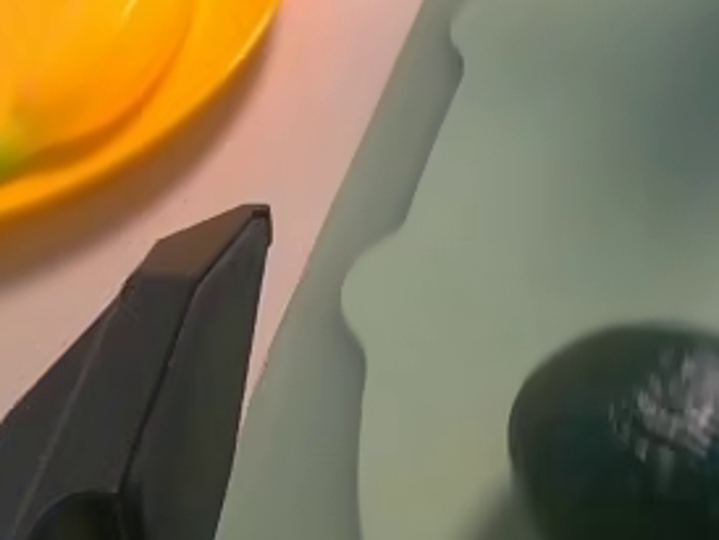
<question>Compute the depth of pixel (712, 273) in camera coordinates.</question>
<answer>Around 25 centimeters</answer>
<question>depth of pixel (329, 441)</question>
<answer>Around 26 centimeters</answer>
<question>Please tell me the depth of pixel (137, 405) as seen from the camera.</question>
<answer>Around 9 centimeters</answer>
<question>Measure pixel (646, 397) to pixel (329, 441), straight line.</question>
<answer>Around 10 centimeters</answer>
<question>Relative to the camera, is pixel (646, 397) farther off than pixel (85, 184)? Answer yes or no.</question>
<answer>No</answer>
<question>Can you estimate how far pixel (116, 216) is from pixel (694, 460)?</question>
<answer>Around 19 centimeters</answer>
